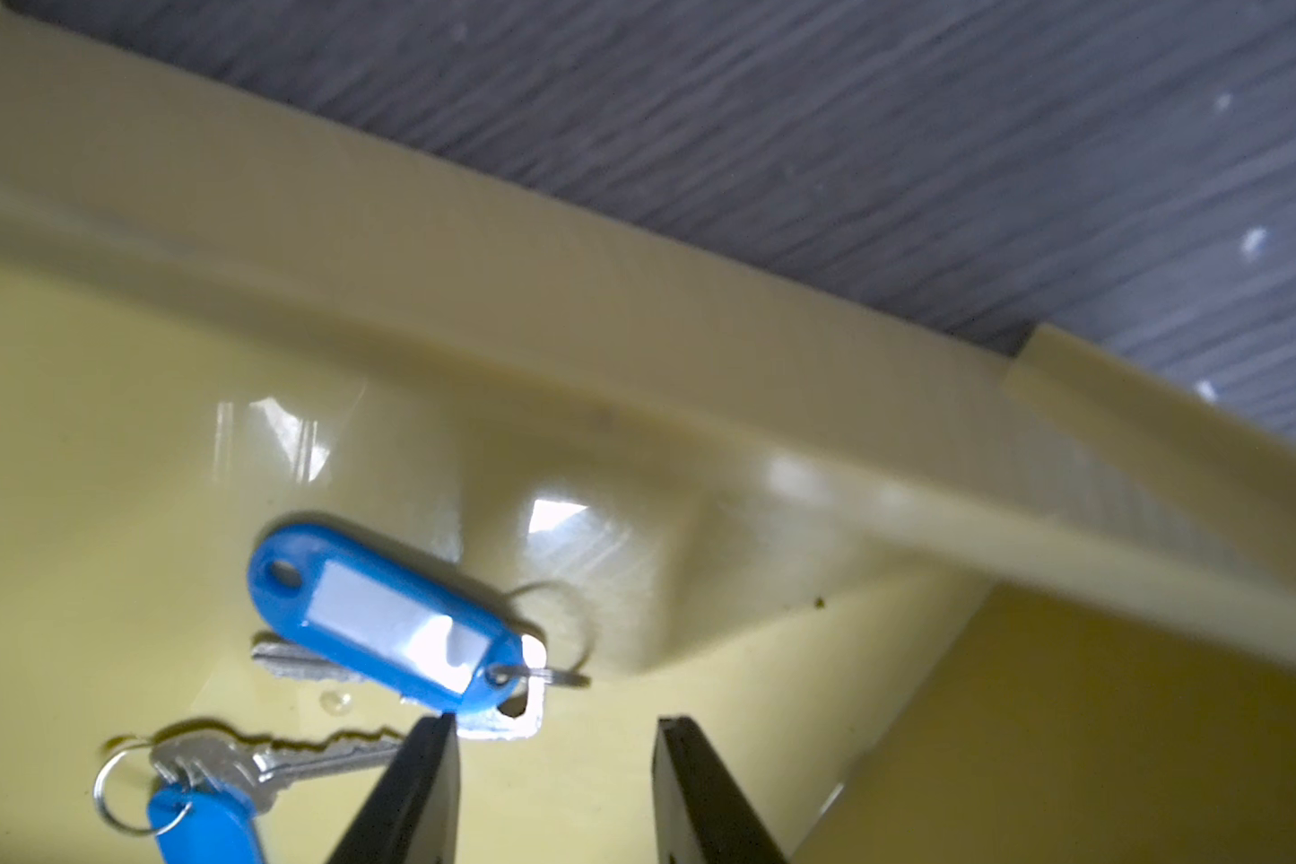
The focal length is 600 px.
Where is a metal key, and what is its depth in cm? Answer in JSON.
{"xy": [254, 768], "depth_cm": 12.3}
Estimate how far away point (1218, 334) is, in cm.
7.9
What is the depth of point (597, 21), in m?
0.071
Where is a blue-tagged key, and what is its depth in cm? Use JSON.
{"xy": [350, 604], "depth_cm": 10.2}
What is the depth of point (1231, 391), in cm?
8.1
